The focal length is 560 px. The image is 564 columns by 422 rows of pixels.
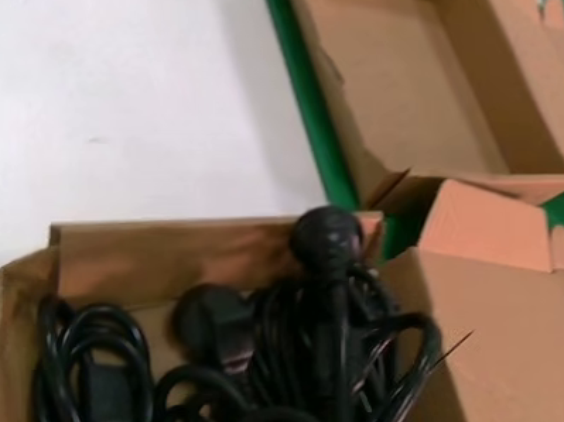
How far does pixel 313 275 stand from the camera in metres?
0.278

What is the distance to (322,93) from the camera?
1.314ft

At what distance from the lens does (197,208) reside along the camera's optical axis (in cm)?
33.0

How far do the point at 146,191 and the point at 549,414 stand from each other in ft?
0.909

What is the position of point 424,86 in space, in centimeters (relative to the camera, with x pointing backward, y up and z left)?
(-47.8, 10.6, -12.3)

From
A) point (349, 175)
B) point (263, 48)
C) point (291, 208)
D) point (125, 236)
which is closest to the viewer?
point (125, 236)

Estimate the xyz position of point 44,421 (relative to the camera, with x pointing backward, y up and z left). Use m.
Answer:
(-0.222, -0.085, 0.095)

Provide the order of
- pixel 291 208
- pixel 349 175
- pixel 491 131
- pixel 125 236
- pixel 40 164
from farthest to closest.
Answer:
pixel 491 131, pixel 349 175, pixel 291 208, pixel 40 164, pixel 125 236

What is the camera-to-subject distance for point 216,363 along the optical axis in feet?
0.805

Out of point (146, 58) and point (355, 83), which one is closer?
point (146, 58)

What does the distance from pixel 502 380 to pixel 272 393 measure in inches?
5.50

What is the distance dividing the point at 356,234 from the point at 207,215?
99 mm

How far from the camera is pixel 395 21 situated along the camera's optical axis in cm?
50.4

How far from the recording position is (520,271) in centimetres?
38.5

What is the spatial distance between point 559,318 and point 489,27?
26.6 centimetres

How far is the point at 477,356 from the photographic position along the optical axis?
305mm

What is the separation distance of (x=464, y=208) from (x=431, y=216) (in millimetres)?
34

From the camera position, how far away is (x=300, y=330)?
289 millimetres

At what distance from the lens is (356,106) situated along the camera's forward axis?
1.399 feet

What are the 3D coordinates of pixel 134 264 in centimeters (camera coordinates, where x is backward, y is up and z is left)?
(-25.7, -2.5, 6.7)

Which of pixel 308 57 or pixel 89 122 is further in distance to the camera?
pixel 308 57

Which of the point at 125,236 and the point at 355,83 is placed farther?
the point at 355,83
